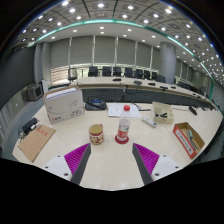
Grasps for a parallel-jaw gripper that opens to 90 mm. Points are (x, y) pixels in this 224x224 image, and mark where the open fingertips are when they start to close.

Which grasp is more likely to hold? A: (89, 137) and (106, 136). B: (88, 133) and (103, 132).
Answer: B

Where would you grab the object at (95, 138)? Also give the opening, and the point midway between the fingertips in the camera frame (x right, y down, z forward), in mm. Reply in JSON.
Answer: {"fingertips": [[88, 133], [103, 132]], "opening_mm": 90, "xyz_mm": [-94, 123, 486]}

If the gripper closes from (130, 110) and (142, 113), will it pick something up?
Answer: No

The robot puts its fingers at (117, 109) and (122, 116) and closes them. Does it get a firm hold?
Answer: No

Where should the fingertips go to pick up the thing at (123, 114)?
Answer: [[119, 110], [132, 113]]

